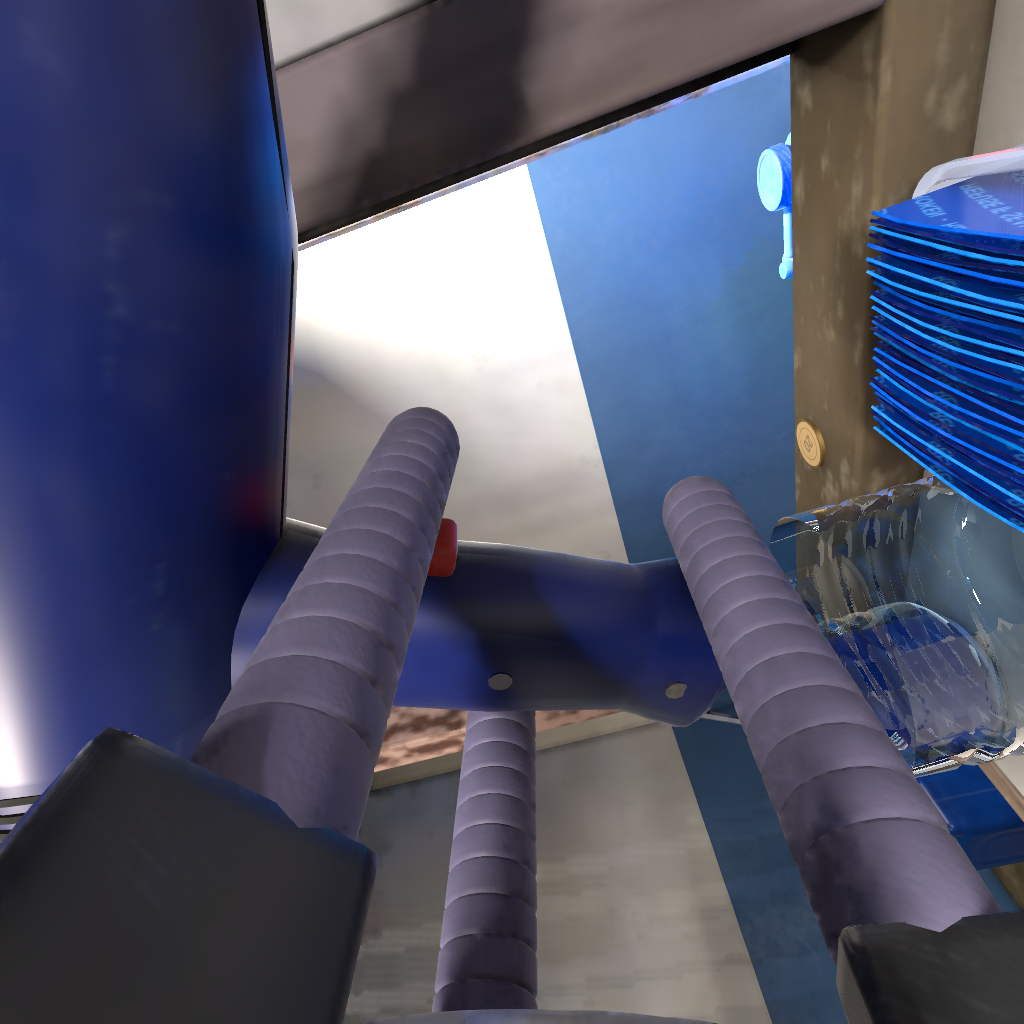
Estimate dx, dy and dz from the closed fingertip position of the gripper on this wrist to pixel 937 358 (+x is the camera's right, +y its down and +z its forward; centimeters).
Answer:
(11.3, -4.7, 1.3)

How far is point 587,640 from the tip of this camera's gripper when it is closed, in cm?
3.9

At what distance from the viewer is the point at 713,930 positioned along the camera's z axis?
2.02 m

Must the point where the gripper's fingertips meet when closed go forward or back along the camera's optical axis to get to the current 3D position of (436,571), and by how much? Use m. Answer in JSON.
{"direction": "back", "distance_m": 0.035}

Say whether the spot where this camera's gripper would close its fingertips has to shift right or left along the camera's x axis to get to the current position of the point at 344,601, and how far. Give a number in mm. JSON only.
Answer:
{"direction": "left", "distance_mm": 27}

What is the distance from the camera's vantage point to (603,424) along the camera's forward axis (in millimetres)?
1742

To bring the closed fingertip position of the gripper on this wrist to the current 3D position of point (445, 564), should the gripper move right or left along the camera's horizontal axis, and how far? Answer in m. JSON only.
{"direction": "left", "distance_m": 0.020}

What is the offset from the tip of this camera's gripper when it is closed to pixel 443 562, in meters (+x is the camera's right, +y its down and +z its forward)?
(-0.021, 0.006, -0.036)

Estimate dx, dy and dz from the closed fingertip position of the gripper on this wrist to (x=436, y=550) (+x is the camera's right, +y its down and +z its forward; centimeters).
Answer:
(-2.2, 0.4, -3.8)

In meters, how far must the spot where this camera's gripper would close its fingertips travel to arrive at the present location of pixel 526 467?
1.69

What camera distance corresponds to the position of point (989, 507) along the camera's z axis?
15.3cm

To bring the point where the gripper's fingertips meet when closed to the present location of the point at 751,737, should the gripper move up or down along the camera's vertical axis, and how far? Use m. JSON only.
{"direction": "down", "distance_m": 0.028}

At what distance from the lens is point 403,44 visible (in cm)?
15.5

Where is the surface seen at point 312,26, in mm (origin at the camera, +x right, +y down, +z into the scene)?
(-57, -138, 154)

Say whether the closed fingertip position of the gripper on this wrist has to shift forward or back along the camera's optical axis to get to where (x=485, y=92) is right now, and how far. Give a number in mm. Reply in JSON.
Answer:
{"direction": "forward", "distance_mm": 22}

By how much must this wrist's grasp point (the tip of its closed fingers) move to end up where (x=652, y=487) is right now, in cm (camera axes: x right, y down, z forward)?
(48.5, -9.0, 175.4)

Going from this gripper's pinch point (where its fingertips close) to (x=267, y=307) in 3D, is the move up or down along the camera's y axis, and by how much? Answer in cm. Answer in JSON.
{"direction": "up", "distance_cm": 3.2}
